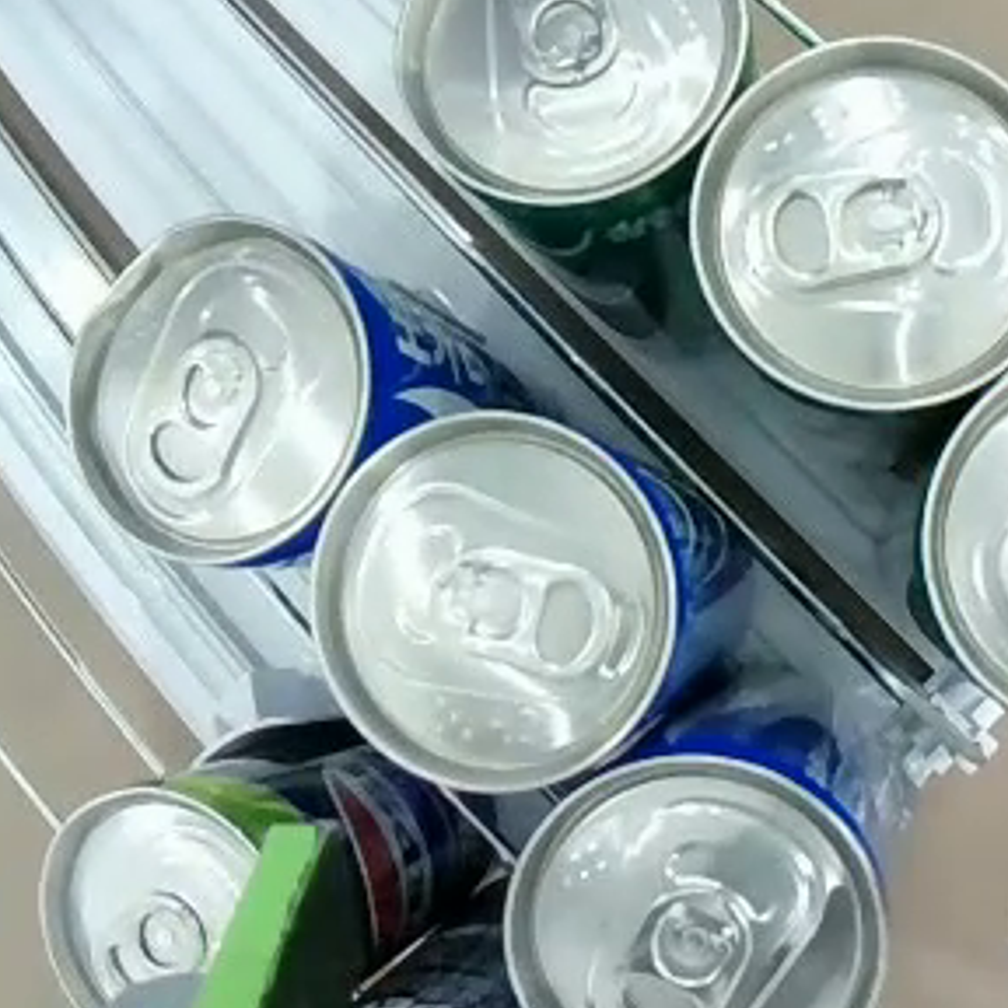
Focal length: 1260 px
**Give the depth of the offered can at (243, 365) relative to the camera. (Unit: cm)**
Estimated at 17.8 centimeters.

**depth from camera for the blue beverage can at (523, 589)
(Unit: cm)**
Roughly 16.7 centimeters from the viewpoint.

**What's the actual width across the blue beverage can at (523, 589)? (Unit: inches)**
roughly 2.2 inches

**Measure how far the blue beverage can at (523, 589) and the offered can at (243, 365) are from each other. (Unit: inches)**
roughly 2.1 inches

